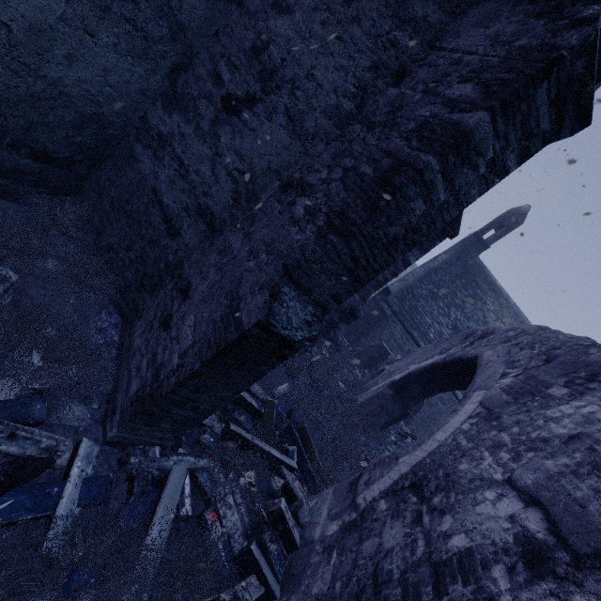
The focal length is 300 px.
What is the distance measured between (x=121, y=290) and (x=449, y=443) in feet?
15.1

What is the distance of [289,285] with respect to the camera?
8.22 feet

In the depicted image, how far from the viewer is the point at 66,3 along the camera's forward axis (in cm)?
260

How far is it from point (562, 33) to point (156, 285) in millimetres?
4393

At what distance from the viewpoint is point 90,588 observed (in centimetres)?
212

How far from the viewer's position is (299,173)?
3229 millimetres

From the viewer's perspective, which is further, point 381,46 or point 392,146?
point 381,46

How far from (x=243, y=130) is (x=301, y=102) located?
2.42 feet

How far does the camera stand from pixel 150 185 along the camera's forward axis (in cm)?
390

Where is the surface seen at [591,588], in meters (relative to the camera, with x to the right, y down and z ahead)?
(1.48, 1.46, 1.53)

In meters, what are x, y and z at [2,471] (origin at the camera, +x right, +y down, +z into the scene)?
(-2.09, 1.20, 2.10)

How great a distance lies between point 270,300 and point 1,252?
9.86 feet

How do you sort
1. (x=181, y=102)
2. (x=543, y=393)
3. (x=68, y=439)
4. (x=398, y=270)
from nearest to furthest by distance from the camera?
1. (x=68, y=439)
2. (x=543, y=393)
3. (x=181, y=102)
4. (x=398, y=270)

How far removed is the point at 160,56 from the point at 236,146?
1.27 metres

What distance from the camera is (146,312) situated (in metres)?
3.74

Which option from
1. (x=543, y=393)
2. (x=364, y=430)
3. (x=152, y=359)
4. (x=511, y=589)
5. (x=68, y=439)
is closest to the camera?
(x=511, y=589)

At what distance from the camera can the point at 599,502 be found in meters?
1.87

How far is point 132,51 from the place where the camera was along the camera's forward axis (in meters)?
3.21

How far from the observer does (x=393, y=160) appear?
244cm

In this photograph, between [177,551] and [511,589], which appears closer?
[511,589]

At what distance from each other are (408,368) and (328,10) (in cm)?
841

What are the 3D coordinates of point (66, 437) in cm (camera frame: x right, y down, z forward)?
(-198, 115, 254)
